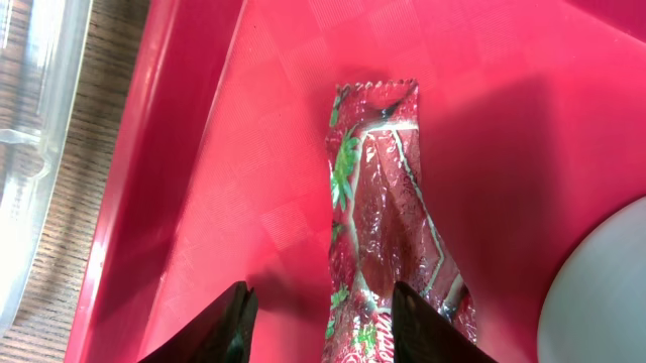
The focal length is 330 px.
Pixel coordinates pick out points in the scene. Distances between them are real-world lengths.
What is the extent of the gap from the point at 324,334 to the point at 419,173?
6.3 centimetres

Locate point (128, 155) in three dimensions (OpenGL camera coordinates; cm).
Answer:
(-4.1, 0.6, -6.9)

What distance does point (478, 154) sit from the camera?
0.321 feet

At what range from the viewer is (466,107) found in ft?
0.312

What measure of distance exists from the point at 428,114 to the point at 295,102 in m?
0.038

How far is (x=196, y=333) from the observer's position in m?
0.063

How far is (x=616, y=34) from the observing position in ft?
0.308

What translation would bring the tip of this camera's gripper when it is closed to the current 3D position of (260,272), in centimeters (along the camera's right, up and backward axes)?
(-1.8, 0.6, -0.6)

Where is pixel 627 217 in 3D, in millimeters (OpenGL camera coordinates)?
(93, -11, -99)

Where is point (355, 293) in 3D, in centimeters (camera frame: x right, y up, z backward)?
(0.8, -2.9, -8.6)

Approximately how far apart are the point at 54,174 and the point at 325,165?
0.237 feet

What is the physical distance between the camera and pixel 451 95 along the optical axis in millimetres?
94

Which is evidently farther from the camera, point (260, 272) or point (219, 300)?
point (260, 272)

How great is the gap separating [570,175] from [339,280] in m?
0.080

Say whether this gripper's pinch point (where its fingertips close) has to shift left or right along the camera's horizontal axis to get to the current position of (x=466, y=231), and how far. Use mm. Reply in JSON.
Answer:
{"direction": "right", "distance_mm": 46}

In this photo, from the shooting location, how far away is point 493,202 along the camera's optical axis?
10.1cm

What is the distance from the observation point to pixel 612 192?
4.05 inches

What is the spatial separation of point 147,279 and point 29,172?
0.132ft

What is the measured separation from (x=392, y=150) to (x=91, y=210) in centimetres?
8.6

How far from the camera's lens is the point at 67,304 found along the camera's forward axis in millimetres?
98

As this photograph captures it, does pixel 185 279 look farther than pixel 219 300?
Yes

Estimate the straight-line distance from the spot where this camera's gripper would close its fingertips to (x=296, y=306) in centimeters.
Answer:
1.4

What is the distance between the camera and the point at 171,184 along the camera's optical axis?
0.085 meters
